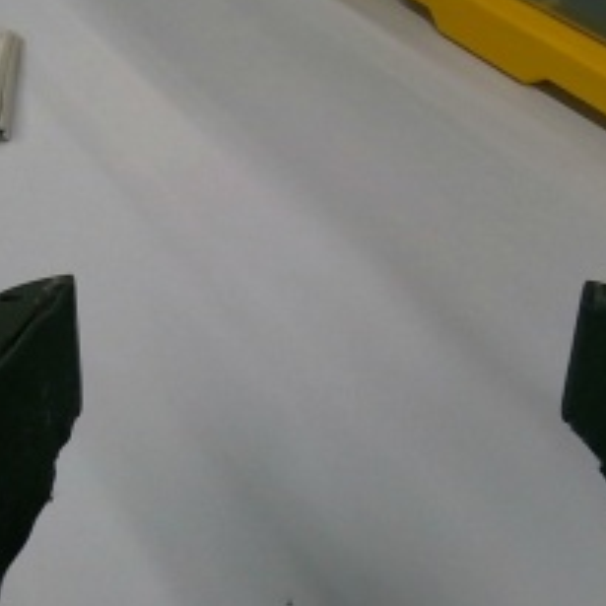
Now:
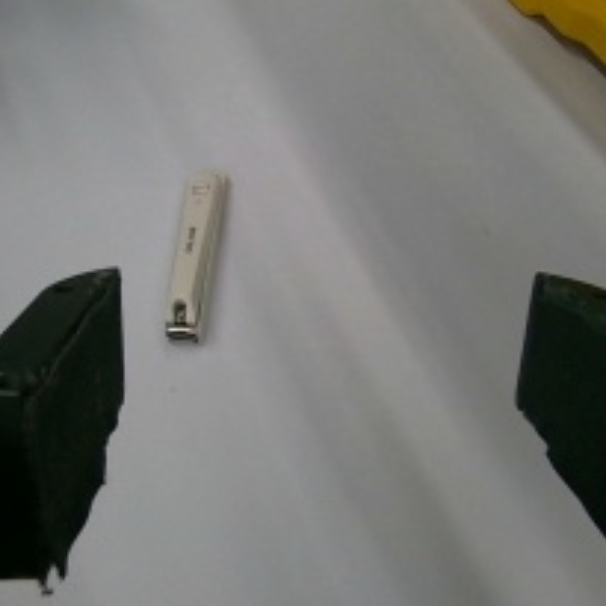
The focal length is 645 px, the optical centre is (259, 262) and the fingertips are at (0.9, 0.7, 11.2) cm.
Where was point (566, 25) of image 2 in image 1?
out of view
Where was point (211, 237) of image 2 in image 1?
[7, 66]
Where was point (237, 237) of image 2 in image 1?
[34, 73]
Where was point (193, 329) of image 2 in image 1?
out of view
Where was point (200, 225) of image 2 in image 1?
out of view
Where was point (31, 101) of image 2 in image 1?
out of view
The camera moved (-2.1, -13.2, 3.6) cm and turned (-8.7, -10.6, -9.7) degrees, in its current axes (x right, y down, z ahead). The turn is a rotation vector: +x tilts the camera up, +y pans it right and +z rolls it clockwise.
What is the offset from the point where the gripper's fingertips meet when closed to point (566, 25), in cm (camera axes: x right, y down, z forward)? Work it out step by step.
In image 1: out of view, so can't triangulate
Depth ≈ 27.0 cm
Right of the camera ≈ 13.0 cm
Down from the camera ≈ -10.0 cm
From the fingertips = (right, down, depth) − fingertips = (13.0, -10.0, 27.0) − (0.9, 0.7, 11.2) = (12.1, -10.7, 15.8) cm
Between the fingers? no
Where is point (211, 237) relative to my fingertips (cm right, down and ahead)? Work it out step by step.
In image 1: (7, 66)
Lens distortion: small
With the camera's turn undone = (7, 66) rotated by (8.7, 10.6, 9.7) degrees = (170, -65)
Parallax in y = -65 − 237 = -302 px
Pixels from centre = -65 − 262 = -327 px
Depth = (focal length × move down − pixels from centre × move ahead) / parallax = (645 × (-13.2) − (-327) × 3.6) / (-302) = (-8514 − (-1177.2)) / (-302) = -7336.8 / (-302) = 24.3 cm
Right of the camera = (x − centre x) × depth / focal length = (211 − 259) × 24.3 / 645 = -1.8 cm
Down from the camera = (y − centre y) × depth / focal length = (237 − 262) × 24.3 / 645 = -0.9 cm
From the fingertips = (right, down, depth) − fingertips = (-1.8, -0.9, 24.3) − (0.9, 0.7, 11.2) = (-2.7, -1.6, 13.1) cm
Between the fingers? no
